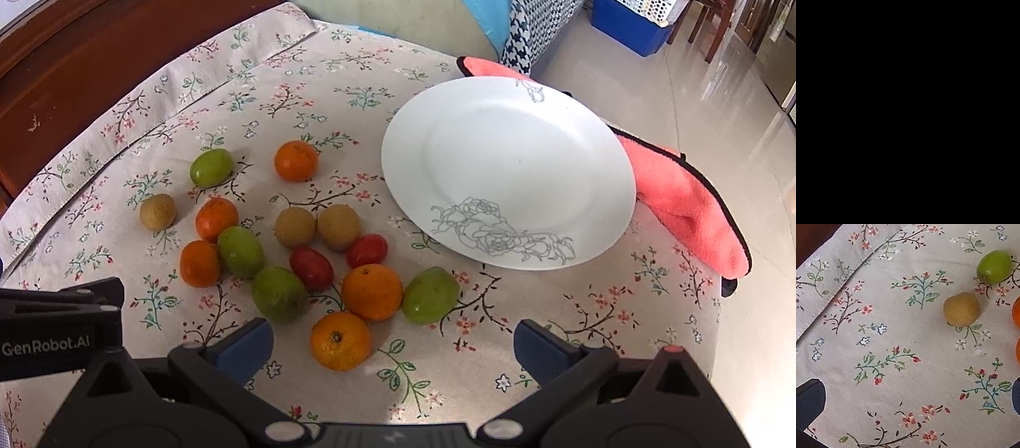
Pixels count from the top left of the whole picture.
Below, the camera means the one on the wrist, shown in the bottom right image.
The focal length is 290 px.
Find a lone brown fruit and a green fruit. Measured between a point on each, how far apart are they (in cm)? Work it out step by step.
Lone brown fruit: pixel (961, 309), depth ≈ 22.7 cm
Green fruit: pixel (994, 265), depth ≈ 24.6 cm
Gap in the image plane ≈ 5.0 cm
Depth gap = 24.6 − 22.7 = 1.9 cm
Total distance = √(gap in the image plane² + depth gap²) = √(5.0² + 1.9²) = 5.3 cm
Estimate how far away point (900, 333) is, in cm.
24.7
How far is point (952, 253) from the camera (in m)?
0.29
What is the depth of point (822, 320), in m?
0.28
